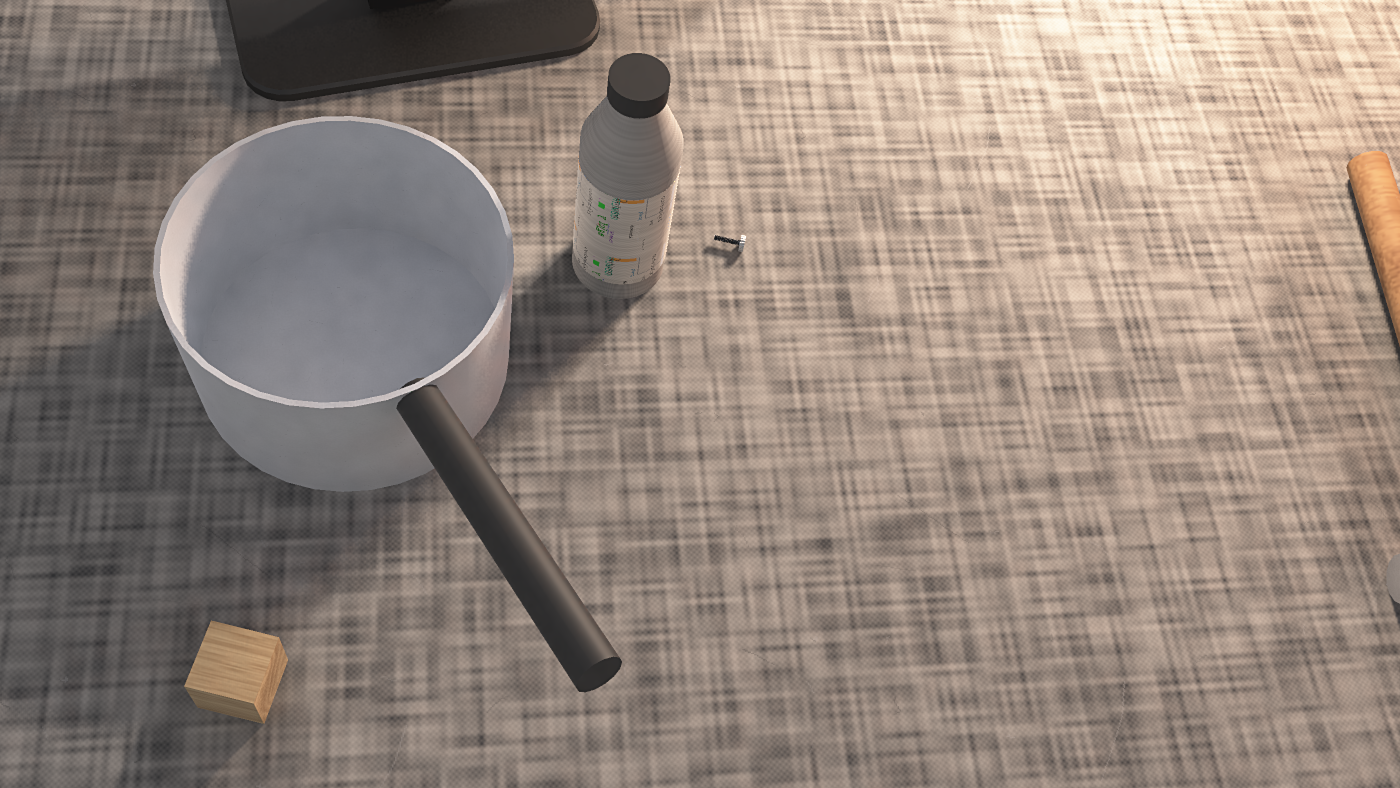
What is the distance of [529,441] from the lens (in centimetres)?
77.1

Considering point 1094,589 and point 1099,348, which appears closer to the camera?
point 1094,589

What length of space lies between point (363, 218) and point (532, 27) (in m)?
0.177

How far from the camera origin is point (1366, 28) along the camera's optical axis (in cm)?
99.7

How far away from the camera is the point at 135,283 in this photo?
0.789m

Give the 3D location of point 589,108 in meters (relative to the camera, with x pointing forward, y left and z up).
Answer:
(0.884, 0.067, 0.174)

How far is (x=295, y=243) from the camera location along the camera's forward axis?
31.84 inches

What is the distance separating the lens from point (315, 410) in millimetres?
663

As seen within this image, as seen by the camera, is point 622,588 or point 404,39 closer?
point 622,588

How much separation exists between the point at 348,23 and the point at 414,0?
1.71 inches

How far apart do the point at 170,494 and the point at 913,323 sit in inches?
16.30

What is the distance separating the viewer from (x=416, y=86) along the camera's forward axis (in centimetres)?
87.7

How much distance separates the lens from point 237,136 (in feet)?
2.770

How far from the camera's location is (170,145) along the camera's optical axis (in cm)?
83.6

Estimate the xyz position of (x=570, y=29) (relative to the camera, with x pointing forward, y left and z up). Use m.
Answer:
(0.900, 0.080, 0.226)

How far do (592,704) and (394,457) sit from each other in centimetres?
15.6

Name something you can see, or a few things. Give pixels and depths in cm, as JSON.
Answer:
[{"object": "pot", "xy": [359, 313], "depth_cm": 79.2}]

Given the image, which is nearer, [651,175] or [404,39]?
[651,175]
